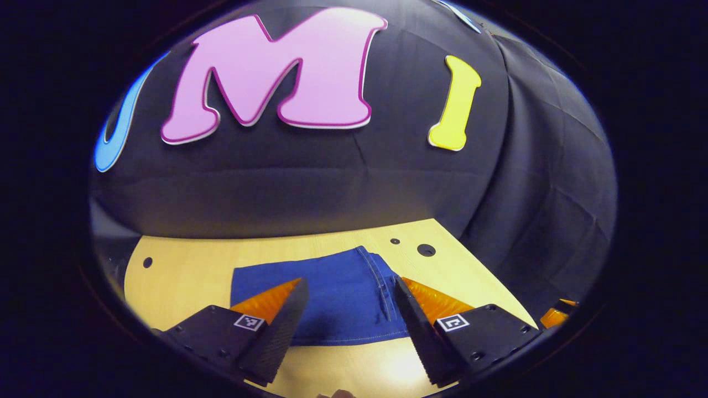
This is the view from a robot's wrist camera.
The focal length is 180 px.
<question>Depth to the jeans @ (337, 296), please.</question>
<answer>It's roughly 289 mm from the lens.</answer>
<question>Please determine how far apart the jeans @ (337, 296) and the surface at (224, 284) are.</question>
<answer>The distance is about 258 mm.</answer>
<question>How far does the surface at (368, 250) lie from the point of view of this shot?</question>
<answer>Maybe 430 mm.</answer>
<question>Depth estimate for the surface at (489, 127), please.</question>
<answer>341 mm or so.</answer>
